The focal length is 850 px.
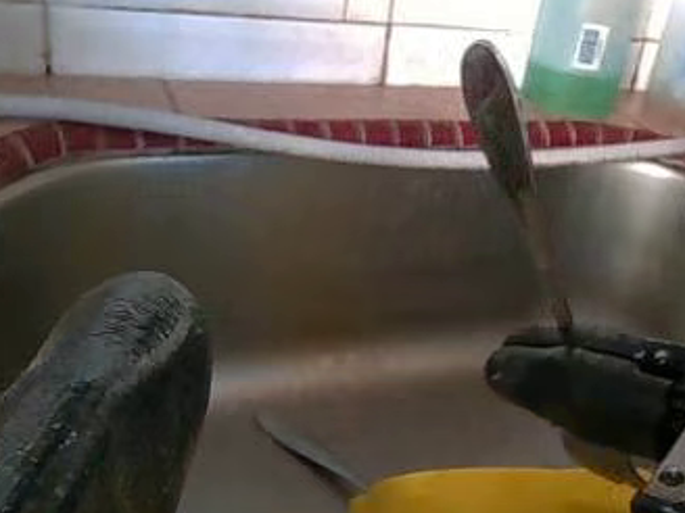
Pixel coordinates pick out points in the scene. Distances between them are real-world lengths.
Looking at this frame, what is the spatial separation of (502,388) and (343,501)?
17.4 cm

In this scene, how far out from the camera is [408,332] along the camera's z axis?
50.0 cm

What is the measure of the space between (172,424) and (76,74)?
0.413 meters

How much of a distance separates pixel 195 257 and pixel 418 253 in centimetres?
12.6

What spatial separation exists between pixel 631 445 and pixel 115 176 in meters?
0.268

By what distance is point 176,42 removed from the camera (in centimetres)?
47.3

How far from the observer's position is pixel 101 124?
40.2cm

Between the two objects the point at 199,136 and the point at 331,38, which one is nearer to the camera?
the point at 199,136

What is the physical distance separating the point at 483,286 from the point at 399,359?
67 millimetres

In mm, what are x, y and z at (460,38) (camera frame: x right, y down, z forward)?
(75, -138, 533)

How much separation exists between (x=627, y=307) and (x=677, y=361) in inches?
12.18

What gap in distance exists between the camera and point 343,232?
1.486 ft

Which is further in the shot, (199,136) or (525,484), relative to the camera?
(199,136)

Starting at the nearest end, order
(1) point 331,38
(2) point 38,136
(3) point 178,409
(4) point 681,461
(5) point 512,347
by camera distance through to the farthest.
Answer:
(3) point 178,409, (4) point 681,461, (5) point 512,347, (2) point 38,136, (1) point 331,38

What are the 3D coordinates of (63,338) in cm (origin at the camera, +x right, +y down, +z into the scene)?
(-2.7, 0.8, 8.4)

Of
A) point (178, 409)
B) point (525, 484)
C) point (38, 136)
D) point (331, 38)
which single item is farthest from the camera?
point (331, 38)

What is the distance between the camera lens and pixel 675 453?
0.635 feet

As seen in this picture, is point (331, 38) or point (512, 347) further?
point (331, 38)

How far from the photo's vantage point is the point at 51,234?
0.378 metres

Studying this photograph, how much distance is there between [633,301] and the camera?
1.693 feet

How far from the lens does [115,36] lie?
46.1 centimetres

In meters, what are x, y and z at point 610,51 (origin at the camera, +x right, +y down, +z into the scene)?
(0.161, -0.124, 0.498)

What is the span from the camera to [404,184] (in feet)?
1.479
